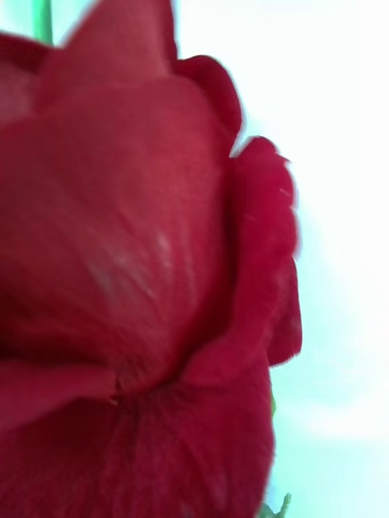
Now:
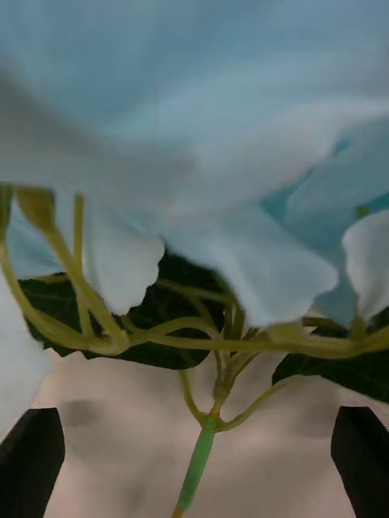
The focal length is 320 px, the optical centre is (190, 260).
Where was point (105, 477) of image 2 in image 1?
out of view
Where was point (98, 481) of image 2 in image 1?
out of view
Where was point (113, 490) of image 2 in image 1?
out of view
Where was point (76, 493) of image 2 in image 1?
out of view
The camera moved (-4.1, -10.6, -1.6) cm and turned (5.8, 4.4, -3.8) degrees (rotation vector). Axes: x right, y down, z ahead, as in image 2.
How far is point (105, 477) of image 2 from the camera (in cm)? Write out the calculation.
Match in image 1: out of view, so can't triangulate
Depth ~ 10.9 cm
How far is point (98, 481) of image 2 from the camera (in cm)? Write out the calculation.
Match in image 1: out of view, so can't triangulate
Depth ~ 10.9 cm
